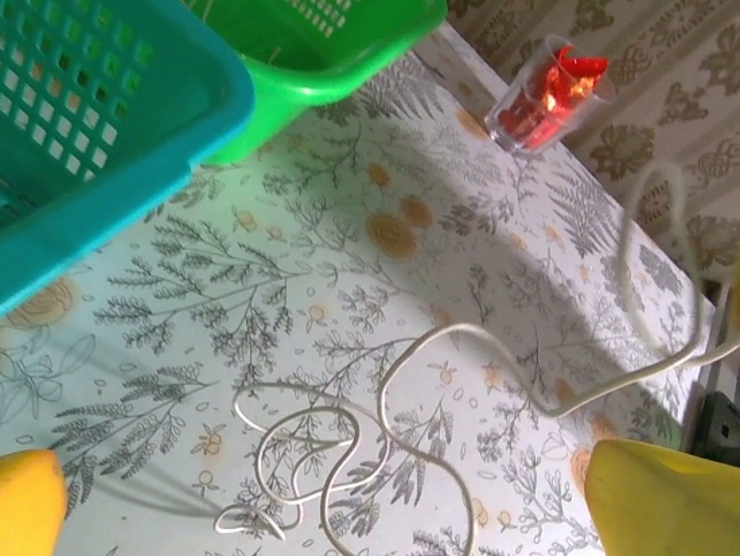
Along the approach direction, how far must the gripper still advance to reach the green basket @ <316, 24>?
15.9 inches
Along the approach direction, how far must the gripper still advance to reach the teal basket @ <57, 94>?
6.8 inches
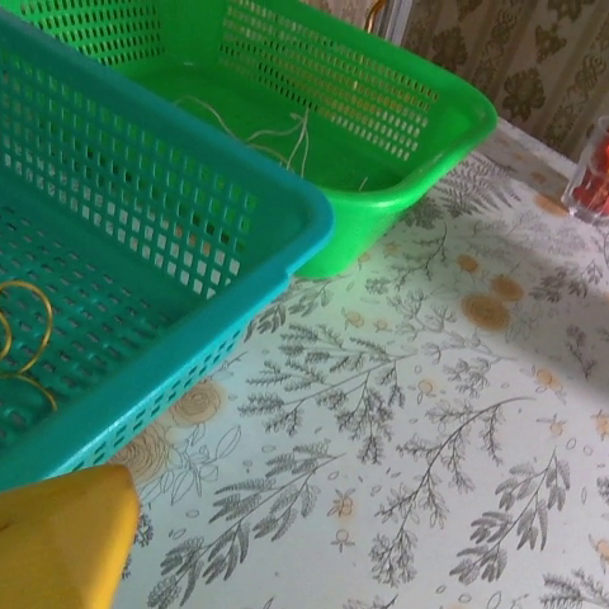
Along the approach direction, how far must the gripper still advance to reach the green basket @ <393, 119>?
17.1 inches
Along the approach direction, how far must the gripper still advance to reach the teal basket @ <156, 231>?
8.4 inches
